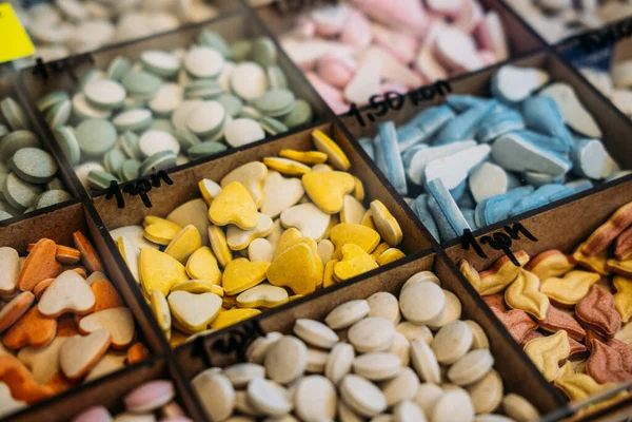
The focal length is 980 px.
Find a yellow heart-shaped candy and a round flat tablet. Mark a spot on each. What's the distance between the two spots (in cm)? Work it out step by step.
Yellow heart-shaped candy: at (329, 189), depth ~ 43.7 cm
Round flat tablet: at (34, 165), depth ~ 44.0 cm
Difference across the image ~ 13.3 cm
Depth difference = 44.0 - 43.7 = 0.3 cm
Total distance = sqrt(difference across the image**2 + depth difference**2) = sqrt(13.3**2 + 0.3**2) = 13.3 cm
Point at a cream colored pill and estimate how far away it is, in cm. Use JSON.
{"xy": [425, 362], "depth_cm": 37.3}
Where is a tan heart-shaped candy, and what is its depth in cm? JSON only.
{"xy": [67, 296], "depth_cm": 39.2}
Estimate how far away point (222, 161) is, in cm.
45.0
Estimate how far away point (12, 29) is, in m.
0.472
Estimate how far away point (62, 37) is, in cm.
53.8
